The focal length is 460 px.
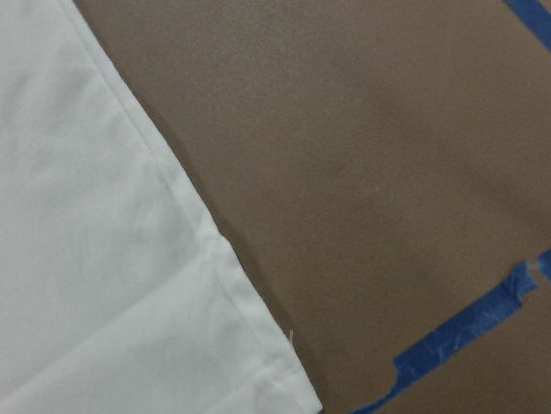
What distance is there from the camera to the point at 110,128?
189 mm

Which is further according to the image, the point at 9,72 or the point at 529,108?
the point at 9,72

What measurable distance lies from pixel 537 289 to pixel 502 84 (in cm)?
7.6

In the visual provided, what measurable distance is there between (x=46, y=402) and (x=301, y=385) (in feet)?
0.316

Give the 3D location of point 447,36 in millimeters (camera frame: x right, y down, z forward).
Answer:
(67, -67, 176)

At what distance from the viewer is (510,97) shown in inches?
6.62

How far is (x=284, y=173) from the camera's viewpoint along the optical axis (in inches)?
6.95

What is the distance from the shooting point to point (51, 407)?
17.3 centimetres

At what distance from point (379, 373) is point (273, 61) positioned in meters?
0.126

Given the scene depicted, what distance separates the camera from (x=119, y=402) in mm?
169

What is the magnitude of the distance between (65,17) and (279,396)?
0.183 meters

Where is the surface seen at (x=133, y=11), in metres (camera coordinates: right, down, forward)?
(-0.062, -0.086, 0.200)

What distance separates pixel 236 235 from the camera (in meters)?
0.175

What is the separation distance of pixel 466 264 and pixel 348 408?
65mm

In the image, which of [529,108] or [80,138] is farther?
[80,138]

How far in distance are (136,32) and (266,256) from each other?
0.373 ft

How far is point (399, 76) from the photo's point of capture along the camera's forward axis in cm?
17.6

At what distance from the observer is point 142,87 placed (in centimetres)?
19.3

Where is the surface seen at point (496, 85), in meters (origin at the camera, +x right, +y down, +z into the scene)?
(0.083, -0.046, 0.170)

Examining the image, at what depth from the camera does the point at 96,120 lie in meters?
0.191
